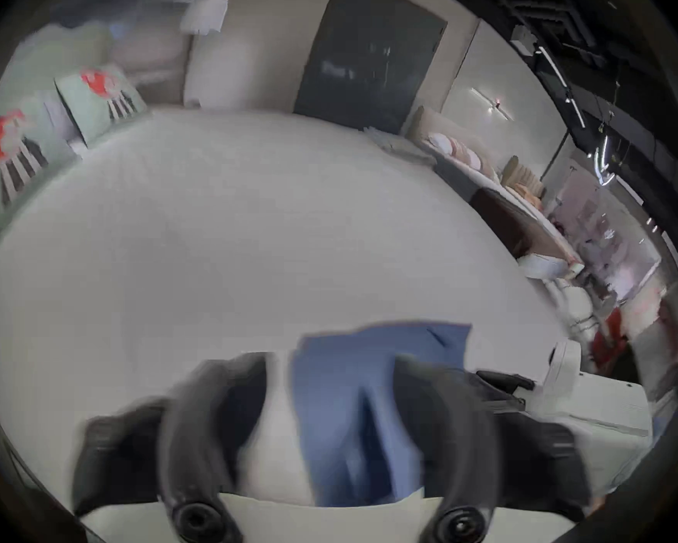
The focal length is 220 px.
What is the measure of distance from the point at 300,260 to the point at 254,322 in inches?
4.08

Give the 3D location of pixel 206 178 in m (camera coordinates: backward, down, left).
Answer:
(-0.335, -0.171, 0.246)

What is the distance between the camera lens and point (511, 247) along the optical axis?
1.288 metres

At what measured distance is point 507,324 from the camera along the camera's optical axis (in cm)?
34.2

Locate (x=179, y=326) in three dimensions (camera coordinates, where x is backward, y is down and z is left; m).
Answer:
(-0.166, 0.053, 0.149)

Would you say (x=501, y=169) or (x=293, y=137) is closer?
(x=293, y=137)

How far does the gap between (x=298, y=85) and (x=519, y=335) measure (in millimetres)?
2802

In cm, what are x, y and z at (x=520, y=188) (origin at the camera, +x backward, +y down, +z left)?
(-314.5, -159.0, -362.6)

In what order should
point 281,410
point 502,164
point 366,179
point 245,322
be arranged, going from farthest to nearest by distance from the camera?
point 502,164, point 366,179, point 245,322, point 281,410

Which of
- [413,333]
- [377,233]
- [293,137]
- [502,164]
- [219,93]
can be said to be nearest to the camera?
[413,333]

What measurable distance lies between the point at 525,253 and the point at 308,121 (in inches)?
66.37

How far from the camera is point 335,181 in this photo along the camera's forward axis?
469 mm

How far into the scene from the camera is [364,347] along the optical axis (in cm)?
21.6

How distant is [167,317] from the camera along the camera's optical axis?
0.165m

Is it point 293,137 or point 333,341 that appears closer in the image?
point 333,341

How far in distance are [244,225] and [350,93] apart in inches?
106.46

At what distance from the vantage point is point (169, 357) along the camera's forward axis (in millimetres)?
144

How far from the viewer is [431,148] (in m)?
2.177

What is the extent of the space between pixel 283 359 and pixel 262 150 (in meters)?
0.519

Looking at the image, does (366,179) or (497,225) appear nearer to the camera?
(366,179)

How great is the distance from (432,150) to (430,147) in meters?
0.070

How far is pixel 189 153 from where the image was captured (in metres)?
0.384

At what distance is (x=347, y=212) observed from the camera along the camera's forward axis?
1.285ft
